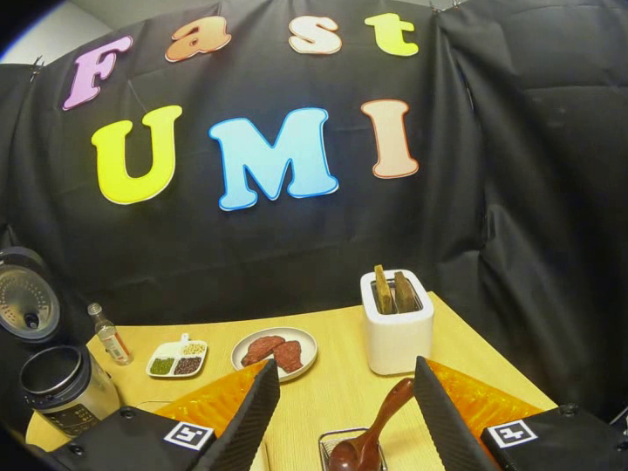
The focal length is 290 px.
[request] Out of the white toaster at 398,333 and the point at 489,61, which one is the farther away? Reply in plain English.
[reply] The point at 489,61 sits farther back.
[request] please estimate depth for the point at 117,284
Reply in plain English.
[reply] Approximately 31in.
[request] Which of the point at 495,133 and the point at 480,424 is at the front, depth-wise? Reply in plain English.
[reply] The point at 480,424 is closest.
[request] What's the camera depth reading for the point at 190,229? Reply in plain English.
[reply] It's 32in away.
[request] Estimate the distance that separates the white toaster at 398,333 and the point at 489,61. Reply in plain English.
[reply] Roughly 46in.
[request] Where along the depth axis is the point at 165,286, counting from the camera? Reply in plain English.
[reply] Estimated at 33in.
